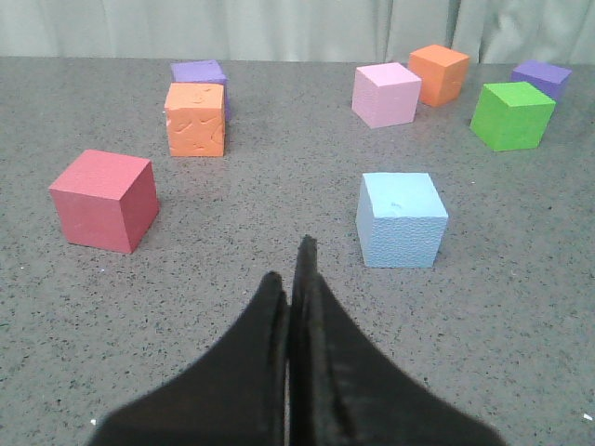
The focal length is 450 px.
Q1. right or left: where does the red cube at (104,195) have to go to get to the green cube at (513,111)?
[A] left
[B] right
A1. B

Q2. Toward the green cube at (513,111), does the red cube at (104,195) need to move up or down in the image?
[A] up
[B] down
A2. A

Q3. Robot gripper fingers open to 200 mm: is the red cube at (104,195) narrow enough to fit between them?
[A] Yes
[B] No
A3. A

